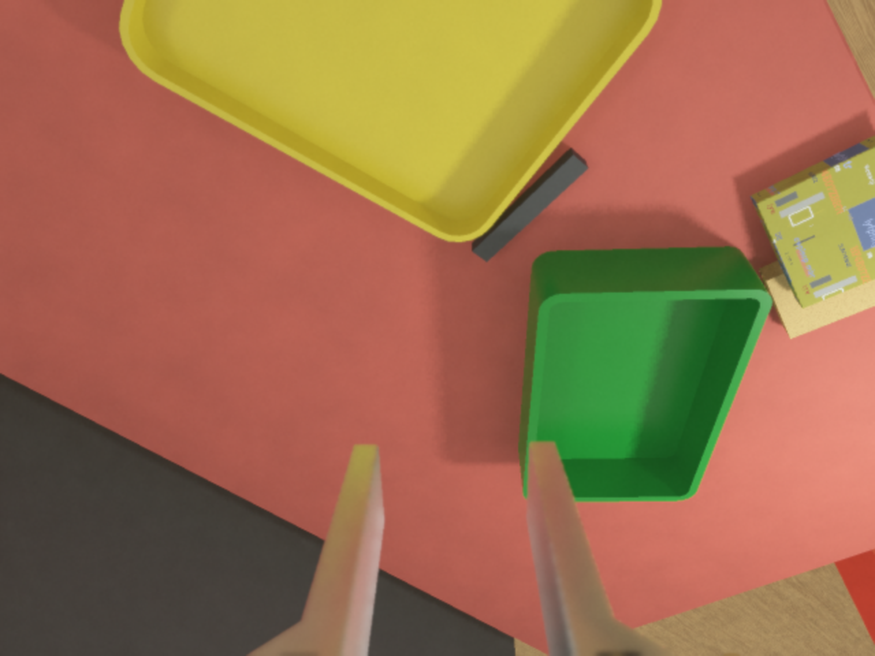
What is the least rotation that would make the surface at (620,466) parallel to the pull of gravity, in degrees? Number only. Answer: 0
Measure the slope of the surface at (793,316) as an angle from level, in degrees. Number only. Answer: 0
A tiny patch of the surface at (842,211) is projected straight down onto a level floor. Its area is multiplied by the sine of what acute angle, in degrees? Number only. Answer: 77
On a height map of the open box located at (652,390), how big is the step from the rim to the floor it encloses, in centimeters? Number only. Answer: 4.2
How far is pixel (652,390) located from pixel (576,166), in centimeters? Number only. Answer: 22.3
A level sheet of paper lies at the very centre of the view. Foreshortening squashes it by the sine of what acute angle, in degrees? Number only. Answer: 49
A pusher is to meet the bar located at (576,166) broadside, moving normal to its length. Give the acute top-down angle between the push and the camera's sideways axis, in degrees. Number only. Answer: 39
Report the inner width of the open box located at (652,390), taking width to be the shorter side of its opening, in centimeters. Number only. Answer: 13.6
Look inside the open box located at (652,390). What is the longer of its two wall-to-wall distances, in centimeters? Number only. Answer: 22.1
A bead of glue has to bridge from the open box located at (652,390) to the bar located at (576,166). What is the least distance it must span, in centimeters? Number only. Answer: 2.9
